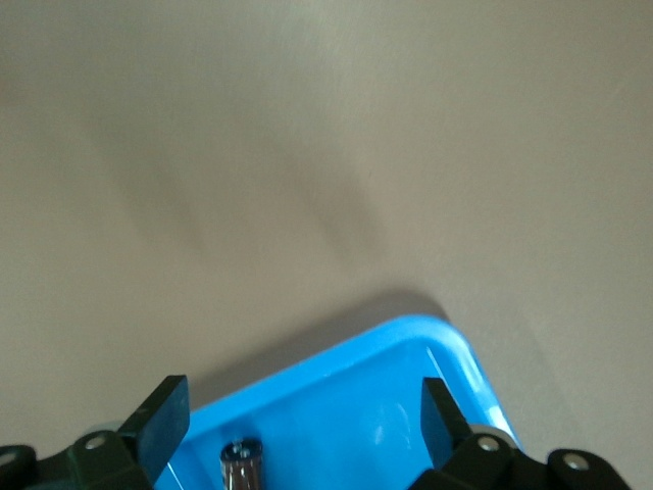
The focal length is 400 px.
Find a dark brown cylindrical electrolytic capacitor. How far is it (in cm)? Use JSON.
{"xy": [241, 456], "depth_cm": 26.7}
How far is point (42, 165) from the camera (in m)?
0.287
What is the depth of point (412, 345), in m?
0.266
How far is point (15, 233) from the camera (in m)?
0.295
